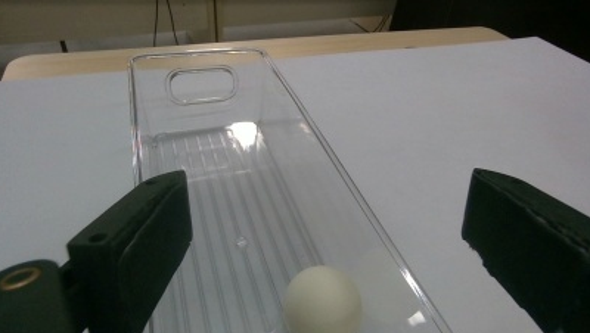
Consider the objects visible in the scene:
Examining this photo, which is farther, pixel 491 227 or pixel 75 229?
pixel 75 229

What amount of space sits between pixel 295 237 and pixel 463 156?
0.192m

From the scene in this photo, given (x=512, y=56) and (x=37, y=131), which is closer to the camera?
(x=37, y=131)

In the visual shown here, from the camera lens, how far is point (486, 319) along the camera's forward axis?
0.197 metres

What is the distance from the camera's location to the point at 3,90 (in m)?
0.299

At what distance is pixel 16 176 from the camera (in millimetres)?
233

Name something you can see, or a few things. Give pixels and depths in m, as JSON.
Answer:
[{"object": "little white ball", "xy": [322, 305], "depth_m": 0.144}]

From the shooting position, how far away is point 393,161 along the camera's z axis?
29.0 cm

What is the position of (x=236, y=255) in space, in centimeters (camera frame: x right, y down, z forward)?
(-3.8, 5.8, 20.9)

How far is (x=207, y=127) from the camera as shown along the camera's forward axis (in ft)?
0.954

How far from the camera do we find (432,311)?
0.120 m

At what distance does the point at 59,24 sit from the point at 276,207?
1.414 m

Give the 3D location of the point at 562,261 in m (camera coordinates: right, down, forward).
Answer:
(0.052, 0.018, 0.061)

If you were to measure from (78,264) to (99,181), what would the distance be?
0.686 feet

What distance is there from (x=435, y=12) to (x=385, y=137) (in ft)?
4.028

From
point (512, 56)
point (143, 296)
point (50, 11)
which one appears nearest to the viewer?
point (143, 296)

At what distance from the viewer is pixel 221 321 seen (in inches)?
7.07

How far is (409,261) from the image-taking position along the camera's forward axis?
0.220 m
